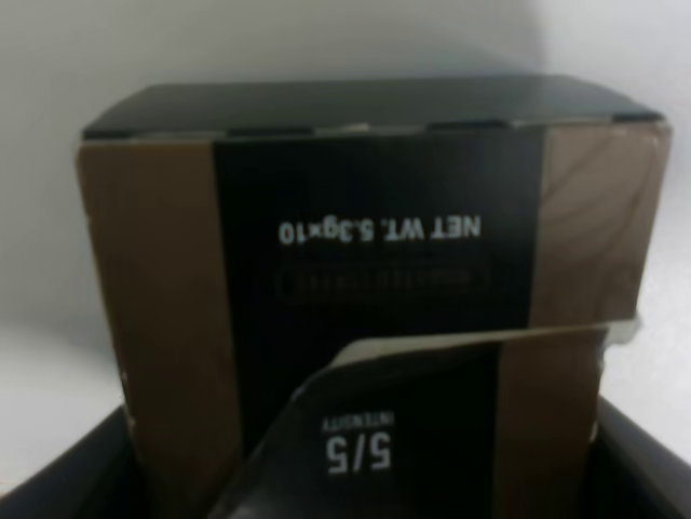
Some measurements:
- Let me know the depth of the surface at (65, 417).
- That's 133 mm.
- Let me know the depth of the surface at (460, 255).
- That's 73 mm.
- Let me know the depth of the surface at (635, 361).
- That's 138 mm.
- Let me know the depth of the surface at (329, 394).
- That's 77 mm.
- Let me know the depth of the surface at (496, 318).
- That's 76 mm.
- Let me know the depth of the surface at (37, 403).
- That's 131 mm.
